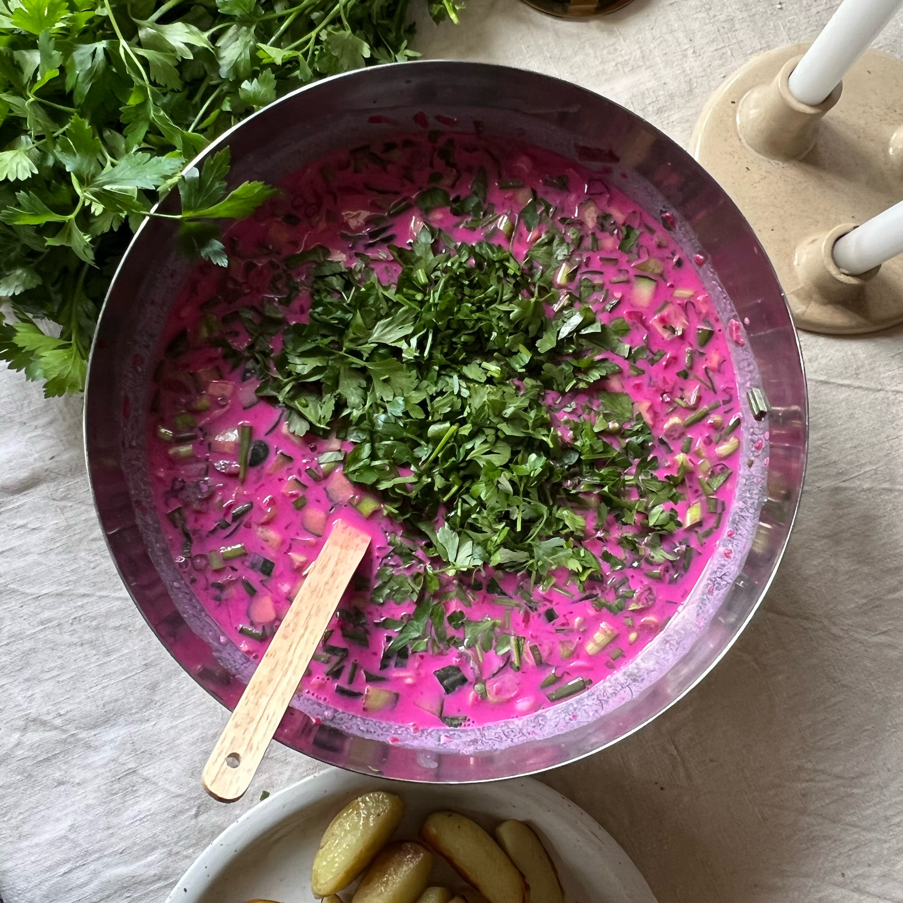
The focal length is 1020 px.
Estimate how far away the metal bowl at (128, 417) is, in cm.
42.3
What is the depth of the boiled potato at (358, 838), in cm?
42.0
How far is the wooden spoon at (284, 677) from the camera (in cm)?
38.9
